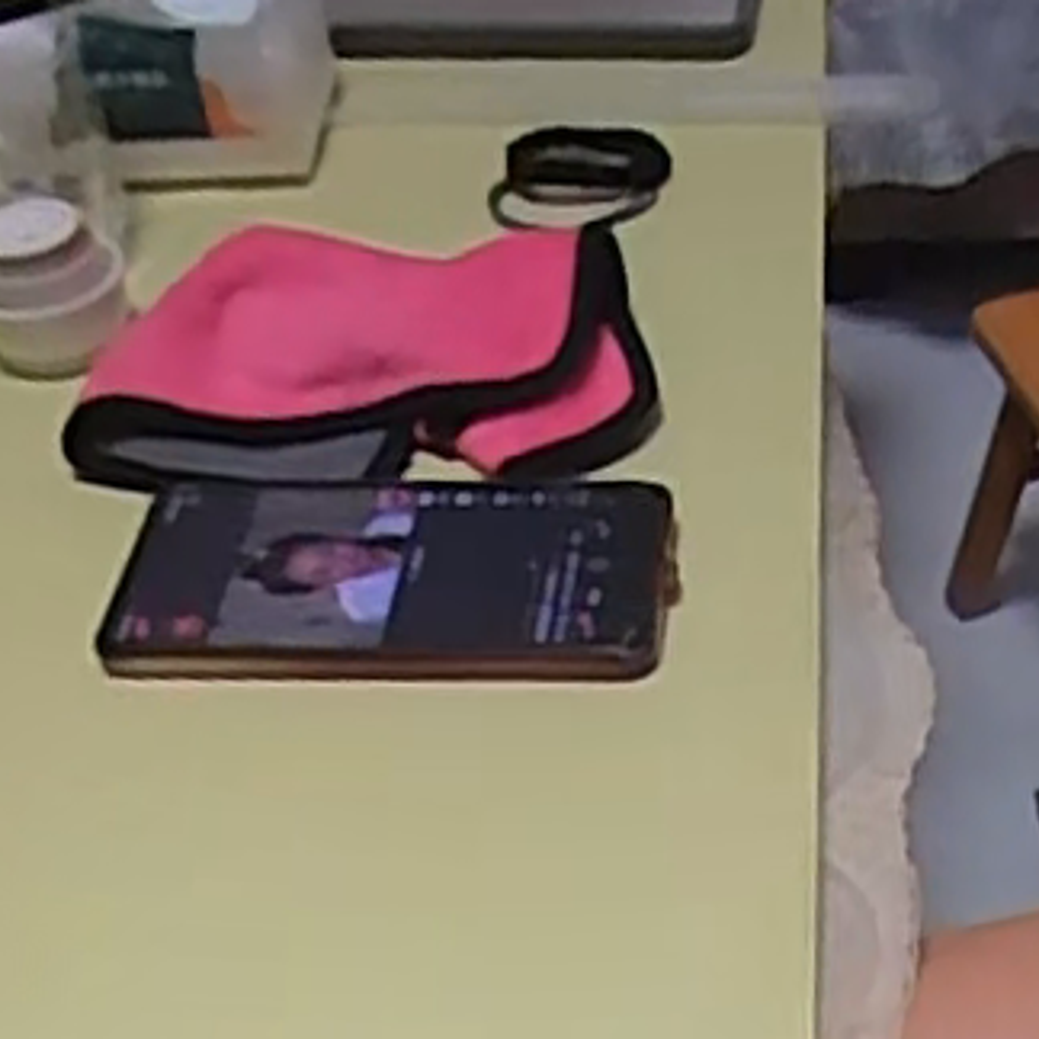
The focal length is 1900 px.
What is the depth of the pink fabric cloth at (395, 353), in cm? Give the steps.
Edge pixels: (69, 415), (660, 397)
Real size ≈ 20.0 cm
Size in pixels = √((660 − 69)² + (415 − 397)²) = 591 px
Depth = focal length × real size ÷ size in pixels = 1900 × 20.0 ÷ 591 = 64.3 cm
